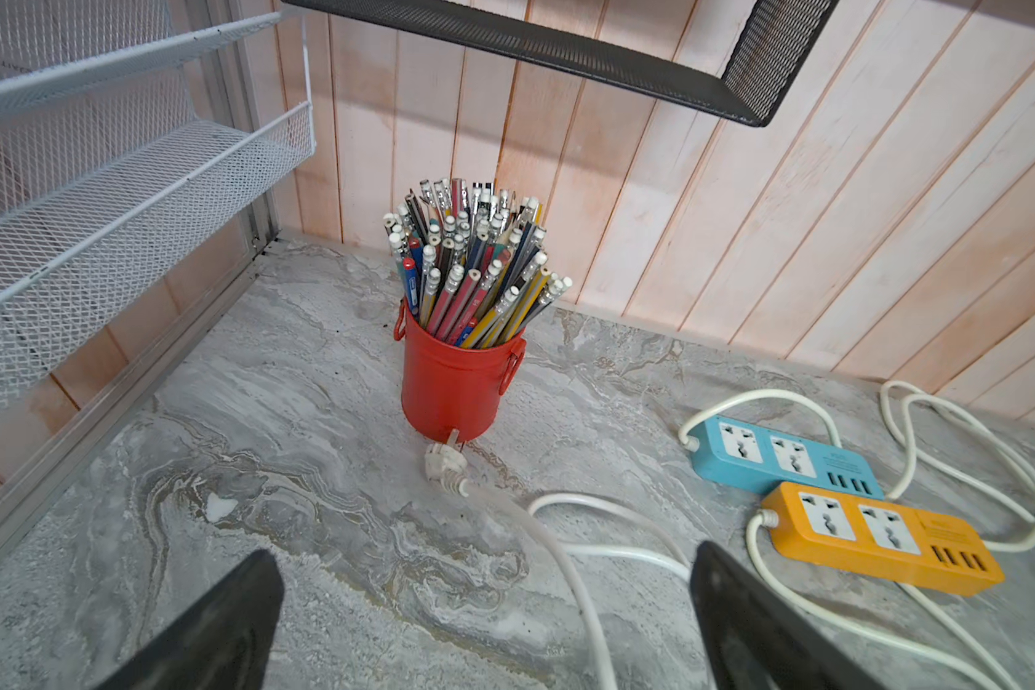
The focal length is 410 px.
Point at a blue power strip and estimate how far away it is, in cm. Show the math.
Pixel: (750, 457)
Endpoints: (699, 443), (883, 494)
Apparent size = sqrt((883 - 699)^2 + (494 - 443)^2) = 191 px
Actual size: about 16.3 cm
Depth = focal length * actual size / apparent size = 410 * 16.3 / 191 = 35.0 cm
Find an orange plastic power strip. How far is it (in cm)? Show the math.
Pixel: (836, 529)
Endpoints: (875, 576), (891, 503)
Apparent size = sqrt((891 - 875)^2 + (576 - 503)^2) = 75 px
Actual size: about 5.8 cm
Depth = focal length * actual size / apparent size = 410 * 5.8 / 75 = 31.7 cm
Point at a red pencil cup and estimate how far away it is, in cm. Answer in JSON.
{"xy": [455, 380], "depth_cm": 30.6}
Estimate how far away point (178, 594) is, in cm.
25.8
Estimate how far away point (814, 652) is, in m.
0.06
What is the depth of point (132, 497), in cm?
29.1
